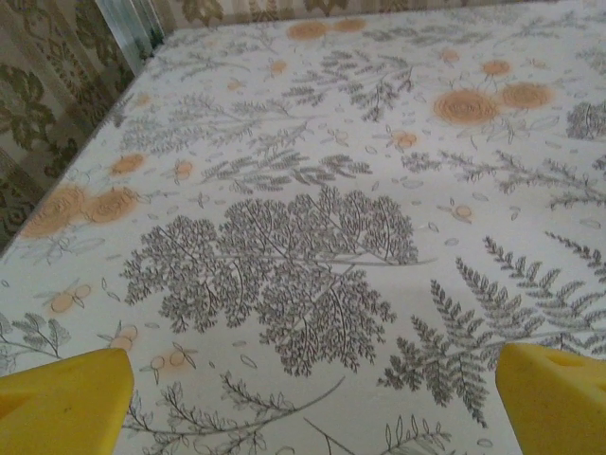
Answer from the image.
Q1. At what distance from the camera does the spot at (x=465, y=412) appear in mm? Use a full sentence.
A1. The estimated depth of the spot at (x=465, y=412) from the camera is 137 mm.

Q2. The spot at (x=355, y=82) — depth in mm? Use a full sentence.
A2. The camera is separated from the spot at (x=355, y=82) by 283 mm.

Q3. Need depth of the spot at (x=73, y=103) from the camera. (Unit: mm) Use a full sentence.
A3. The distance from the camera to the spot at (x=73, y=103) is 353 mm.

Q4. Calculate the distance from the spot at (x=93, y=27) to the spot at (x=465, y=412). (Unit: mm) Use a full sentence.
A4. The 3D distance between the spot at (x=93, y=27) and the spot at (x=465, y=412) comes to 459 mm.

